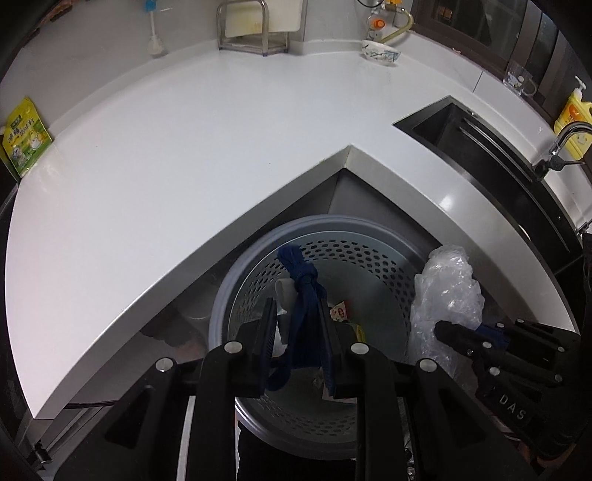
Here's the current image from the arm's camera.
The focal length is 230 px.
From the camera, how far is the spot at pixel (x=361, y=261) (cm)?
It's 31.1 cm away.
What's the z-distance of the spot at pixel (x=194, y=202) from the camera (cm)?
About 17.1 cm.
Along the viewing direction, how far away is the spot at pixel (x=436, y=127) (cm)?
Roughly 38.5 cm from the viewpoint.
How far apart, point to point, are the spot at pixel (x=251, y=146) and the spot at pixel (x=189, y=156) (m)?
It comes to 0.064 m.
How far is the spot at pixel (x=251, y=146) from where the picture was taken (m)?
It's about 0.208 m away.
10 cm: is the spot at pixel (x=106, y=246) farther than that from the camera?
Yes.
